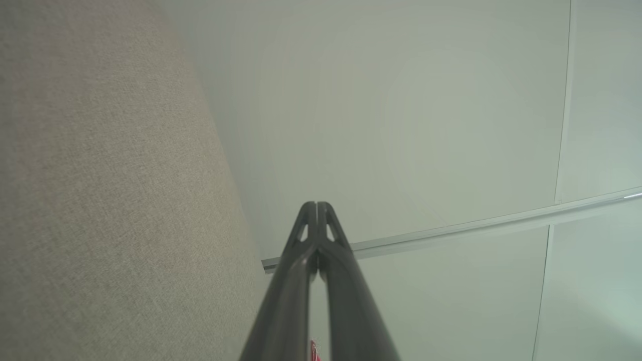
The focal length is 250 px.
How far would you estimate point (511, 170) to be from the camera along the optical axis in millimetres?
713

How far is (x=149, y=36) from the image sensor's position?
0.285 meters

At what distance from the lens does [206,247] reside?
11.33 inches

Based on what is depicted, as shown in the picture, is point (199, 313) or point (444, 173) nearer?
point (199, 313)

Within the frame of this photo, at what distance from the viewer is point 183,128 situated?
30.5cm

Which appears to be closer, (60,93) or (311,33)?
(60,93)

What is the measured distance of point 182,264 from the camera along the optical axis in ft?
0.780

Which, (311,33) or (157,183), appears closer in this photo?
(157,183)

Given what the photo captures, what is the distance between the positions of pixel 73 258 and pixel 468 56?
2.621 feet

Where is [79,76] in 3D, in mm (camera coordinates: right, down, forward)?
(-183, -87, 176)

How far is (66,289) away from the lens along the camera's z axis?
0.442 feet

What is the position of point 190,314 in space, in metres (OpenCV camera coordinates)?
(-0.125, 0.117, 0.231)

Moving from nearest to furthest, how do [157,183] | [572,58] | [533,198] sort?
[157,183] → [572,58] → [533,198]

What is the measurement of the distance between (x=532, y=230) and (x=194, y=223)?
1.007 m

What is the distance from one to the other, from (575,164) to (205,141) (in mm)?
990

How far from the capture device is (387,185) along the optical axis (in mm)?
744

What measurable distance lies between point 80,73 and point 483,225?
3.150 feet

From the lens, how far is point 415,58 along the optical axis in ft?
2.037

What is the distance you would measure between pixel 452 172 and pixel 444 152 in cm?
7.0

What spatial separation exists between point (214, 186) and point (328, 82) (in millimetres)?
442

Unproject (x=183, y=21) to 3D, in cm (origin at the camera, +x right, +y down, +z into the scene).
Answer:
(-34.4, -42.5, 59.4)

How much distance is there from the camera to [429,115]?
66.7 cm

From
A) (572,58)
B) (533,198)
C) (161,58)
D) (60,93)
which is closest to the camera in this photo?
(60,93)
